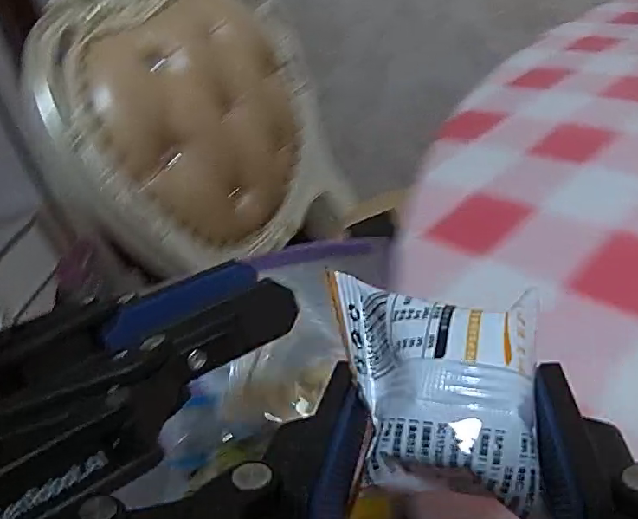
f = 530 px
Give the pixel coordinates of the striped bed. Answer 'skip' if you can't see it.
skip

